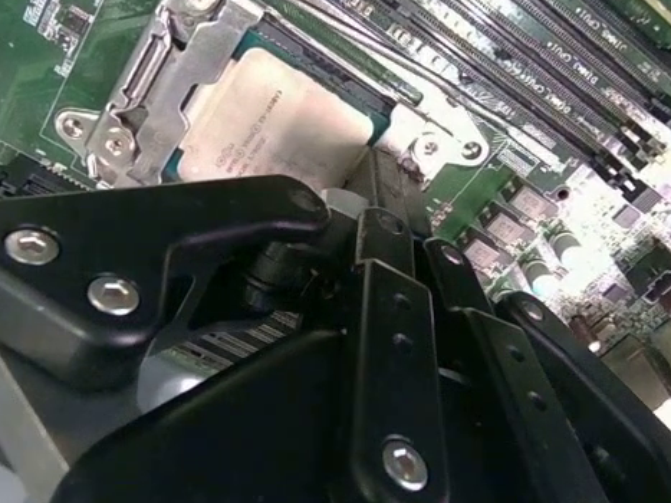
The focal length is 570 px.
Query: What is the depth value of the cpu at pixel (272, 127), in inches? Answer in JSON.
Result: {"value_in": 5.8}
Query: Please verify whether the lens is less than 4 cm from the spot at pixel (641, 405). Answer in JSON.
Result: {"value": false}
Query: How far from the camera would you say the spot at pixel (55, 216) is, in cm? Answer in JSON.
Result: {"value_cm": 7.8}
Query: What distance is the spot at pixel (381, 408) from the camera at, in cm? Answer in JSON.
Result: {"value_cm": 7.1}
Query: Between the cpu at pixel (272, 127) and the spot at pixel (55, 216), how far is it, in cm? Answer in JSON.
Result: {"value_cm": 7.8}
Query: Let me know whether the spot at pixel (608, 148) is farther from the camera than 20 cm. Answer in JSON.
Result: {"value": false}
